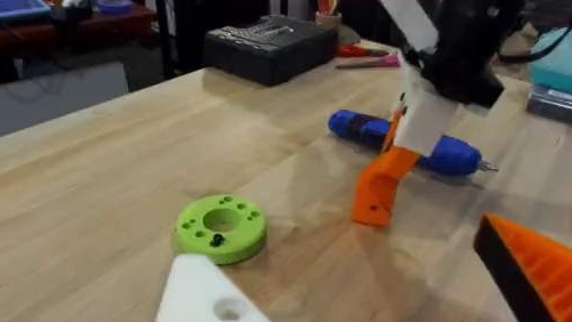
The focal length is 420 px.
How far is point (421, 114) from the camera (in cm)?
33.9
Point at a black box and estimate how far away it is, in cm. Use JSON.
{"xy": [271, 45], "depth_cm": 73.3}
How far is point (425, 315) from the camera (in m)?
0.360
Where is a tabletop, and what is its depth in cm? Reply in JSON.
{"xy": [333, 257], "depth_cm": 40.9}
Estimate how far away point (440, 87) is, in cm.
31.8
